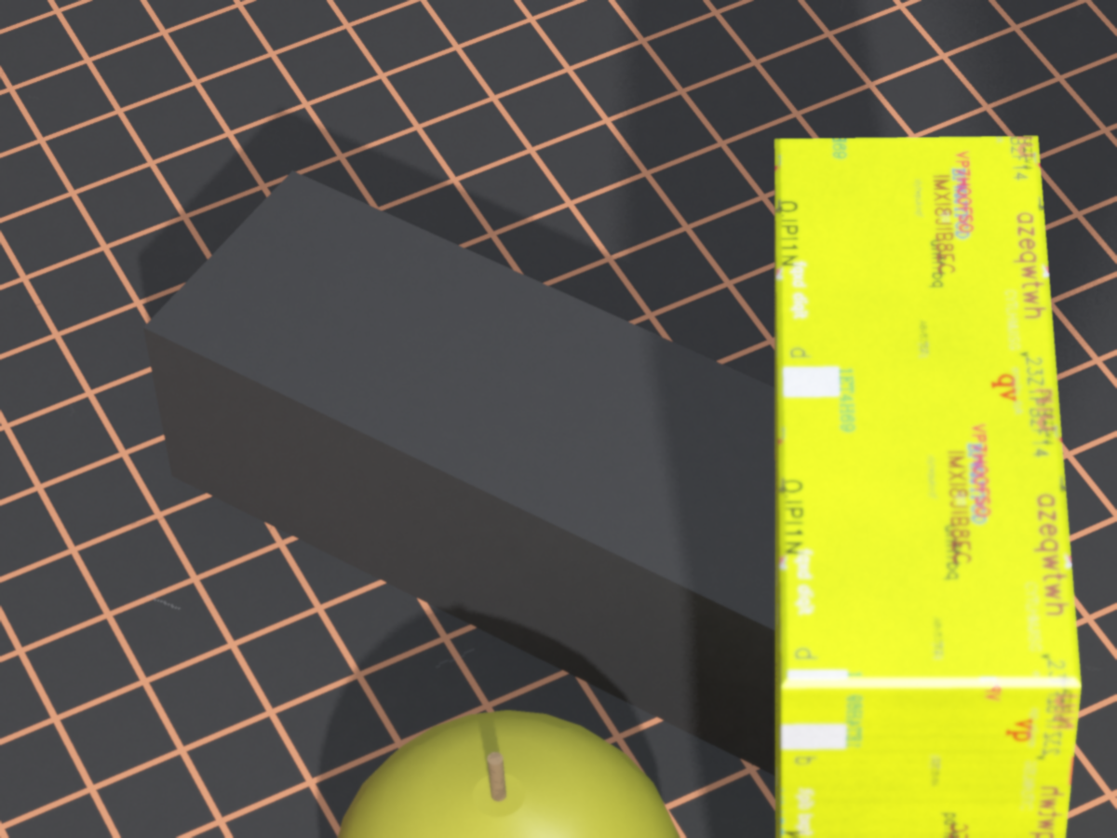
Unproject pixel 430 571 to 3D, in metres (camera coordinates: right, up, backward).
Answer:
(-0.024, -0.028, -0.684)

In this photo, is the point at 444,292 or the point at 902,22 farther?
the point at 902,22

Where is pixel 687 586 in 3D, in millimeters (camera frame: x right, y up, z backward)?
(22, -29, -638)

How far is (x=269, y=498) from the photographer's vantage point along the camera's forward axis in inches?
27.58

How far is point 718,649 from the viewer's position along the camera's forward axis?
64.6 cm

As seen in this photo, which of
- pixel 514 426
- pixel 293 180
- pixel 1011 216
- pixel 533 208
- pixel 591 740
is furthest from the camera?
pixel 533 208

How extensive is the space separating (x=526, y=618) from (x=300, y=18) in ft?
0.597

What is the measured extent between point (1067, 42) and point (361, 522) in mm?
201

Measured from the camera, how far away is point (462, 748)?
605 millimetres

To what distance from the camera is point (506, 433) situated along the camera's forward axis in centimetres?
66.3

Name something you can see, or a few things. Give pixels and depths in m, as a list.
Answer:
- block (487,452): 0.660 m

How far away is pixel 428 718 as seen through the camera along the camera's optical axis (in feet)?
2.217

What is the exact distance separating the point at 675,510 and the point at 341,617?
0.254 ft

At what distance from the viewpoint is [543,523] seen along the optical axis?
0.651 metres

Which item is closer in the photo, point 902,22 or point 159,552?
point 159,552

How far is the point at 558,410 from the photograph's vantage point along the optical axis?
0.666 meters

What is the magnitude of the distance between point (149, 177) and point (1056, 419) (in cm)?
31.5

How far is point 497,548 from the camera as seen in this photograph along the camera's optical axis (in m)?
0.665
